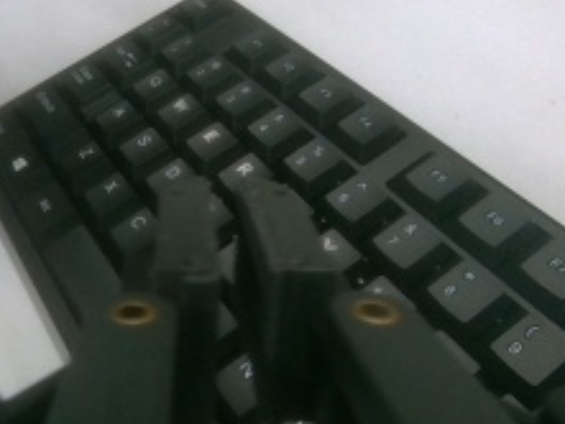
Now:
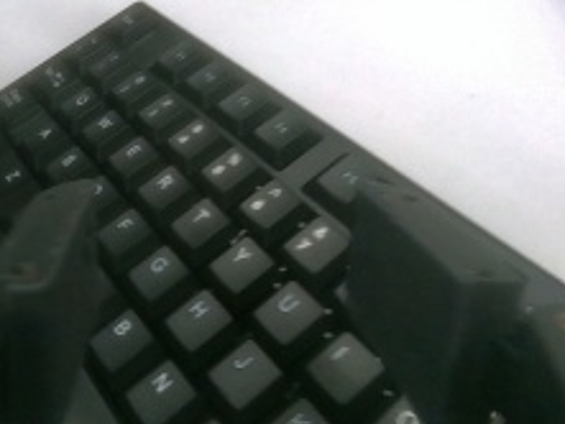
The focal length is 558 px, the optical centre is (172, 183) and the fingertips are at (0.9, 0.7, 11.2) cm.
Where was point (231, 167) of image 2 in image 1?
[314, 158]
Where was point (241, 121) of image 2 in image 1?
[323, 113]
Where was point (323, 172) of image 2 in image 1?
[409, 169]
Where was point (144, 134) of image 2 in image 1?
[221, 119]
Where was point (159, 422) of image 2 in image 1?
[247, 407]
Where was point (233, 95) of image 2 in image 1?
[314, 87]
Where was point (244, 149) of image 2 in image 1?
[325, 141]
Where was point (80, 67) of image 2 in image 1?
[152, 49]
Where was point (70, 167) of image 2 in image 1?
[146, 148]
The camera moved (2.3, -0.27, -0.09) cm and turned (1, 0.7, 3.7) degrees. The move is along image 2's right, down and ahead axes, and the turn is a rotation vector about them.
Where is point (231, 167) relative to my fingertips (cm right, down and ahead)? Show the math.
Same point in image 1: (314, 158)
Lens distortion: small
Without the rotation = (314, 158) rotated by (-1, -0.7, -3.7) degrees = (305, 159)
Shift in x = 305 − 231 = 74 px
Pixels from centre = 305 − 172 = 133 px
Depth = (focal length × move right − pixels from centre × move ahead) / shift = (558 × 2.3 − 133 × (-0.09)) / 74 = (1283.4 − (-11.97)) / 74 = 1295.37 / 74 = 17.5 cm
Right of the camera = (x − centre x) × depth / focal length = (231 − 172) × 17.5 / 558 = 1.9 cm
Down from the camera = (y − centre y) × depth / focal length = (167 − 183) × 17.5 / 558 = -0.5 cm
Offset = (right, down, depth) − fingertips = (1.9, -0.5, 17.5) − (0.9, 0.7, 11.2) = (1.0, -1.2, 6.3) cm
Between the fingers? no
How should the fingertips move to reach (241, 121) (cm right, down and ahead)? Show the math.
Same point in image 1: (323, 113)
Lens distortion: small
Without the rotation = (323, 113) rotated by (-1, -0.7, -3.7) degrees = (311, 114)
Shift in x = 311 − 241 = 70 px
Pixels from centre = 311 − 172 = 139 px
Depth = (focal length × move right − pixels from centre × move ahead) / shift = (558 × 2.3 − 139 × (-0.09)) / 70 = (1283.4 − (-12.51)) / 70 = 1295.91 / 70 = 18.5 cm
Right of the camera = (x − centre x) × depth / focal length = (241 − 172) × 18.5 / 558 = 2.3 cm
Down from the camera = (y − centre y) × depth / focal length = (121 − 183) × 18.5 / 558 = -2.1 cm
Offset = (right, down, depth) − fingertips = (2.3, -2.1, 18.5) − (0.9, 0.7, 11.2) = (1.4, -2.8, 7.3) cm
Between the fingers? no
